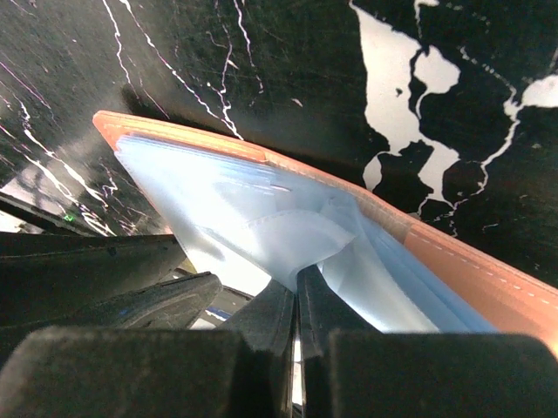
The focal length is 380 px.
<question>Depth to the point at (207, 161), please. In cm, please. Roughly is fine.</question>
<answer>Approximately 11 cm</answer>
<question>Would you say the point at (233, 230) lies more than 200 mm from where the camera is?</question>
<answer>No</answer>
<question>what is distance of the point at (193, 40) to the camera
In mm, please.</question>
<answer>Approximately 84 mm</answer>
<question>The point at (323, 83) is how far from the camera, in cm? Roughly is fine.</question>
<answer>Approximately 8 cm</answer>
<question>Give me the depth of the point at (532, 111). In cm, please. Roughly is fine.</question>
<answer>Approximately 6 cm</answer>
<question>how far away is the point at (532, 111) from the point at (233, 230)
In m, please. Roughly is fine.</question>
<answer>Approximately 0.09 m</answer>
